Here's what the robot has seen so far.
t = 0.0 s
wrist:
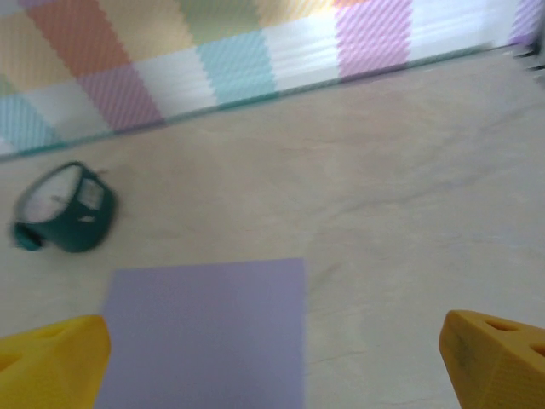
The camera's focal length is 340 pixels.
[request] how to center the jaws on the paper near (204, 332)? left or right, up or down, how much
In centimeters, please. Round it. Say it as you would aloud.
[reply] left: five centimetres, down: fourteen centimetres
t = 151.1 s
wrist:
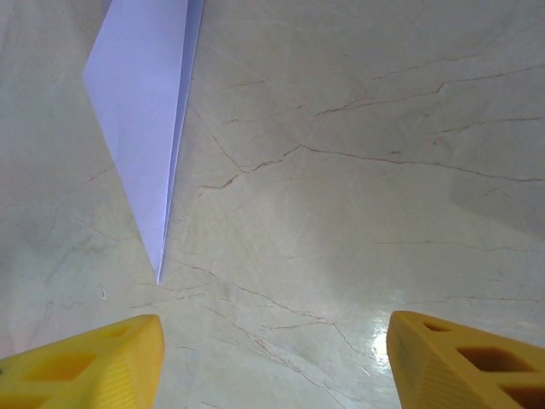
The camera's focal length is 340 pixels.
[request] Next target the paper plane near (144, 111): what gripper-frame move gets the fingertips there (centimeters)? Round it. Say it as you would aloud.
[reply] left: eight centimetres, up: three centimetres, forward: fourteen centimetres
